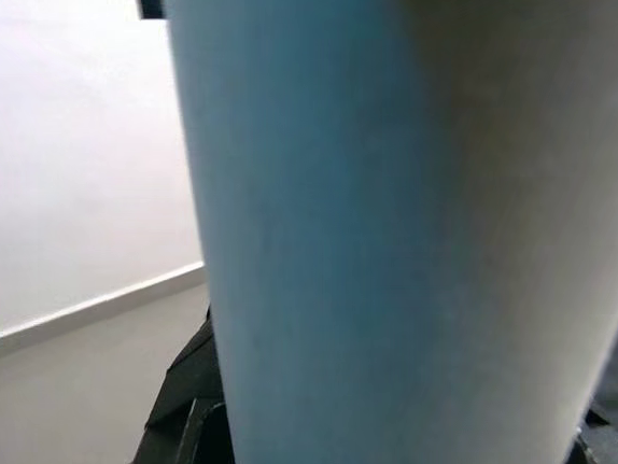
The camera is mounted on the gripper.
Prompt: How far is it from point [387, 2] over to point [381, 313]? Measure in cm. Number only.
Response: 3.3

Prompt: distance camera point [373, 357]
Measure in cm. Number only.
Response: 5.2

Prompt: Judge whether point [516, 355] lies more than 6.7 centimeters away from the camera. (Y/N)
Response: N

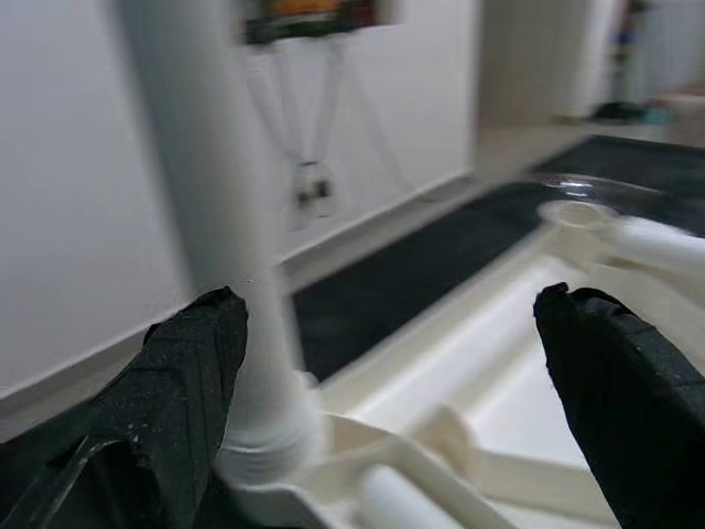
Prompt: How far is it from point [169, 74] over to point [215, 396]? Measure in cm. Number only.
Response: 8.7

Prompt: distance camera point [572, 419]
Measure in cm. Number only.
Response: 8.6

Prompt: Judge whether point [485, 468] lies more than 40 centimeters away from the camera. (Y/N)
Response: N

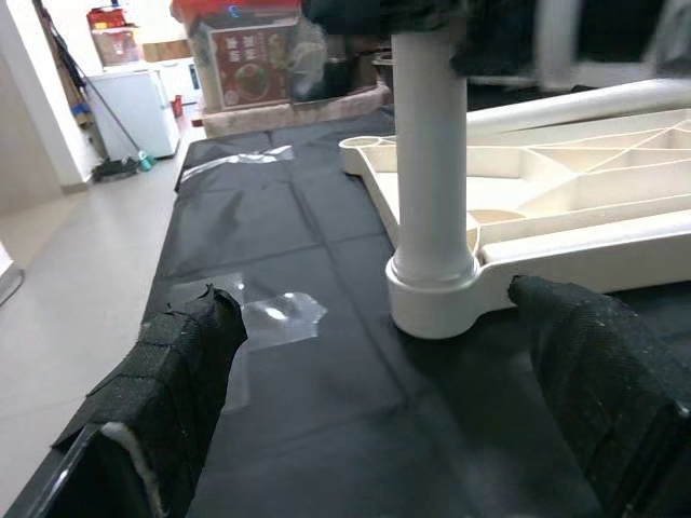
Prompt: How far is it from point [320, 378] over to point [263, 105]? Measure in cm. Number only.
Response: 107.0

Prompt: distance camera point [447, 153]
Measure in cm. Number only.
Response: 20.9

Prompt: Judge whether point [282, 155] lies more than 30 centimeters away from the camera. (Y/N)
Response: Y

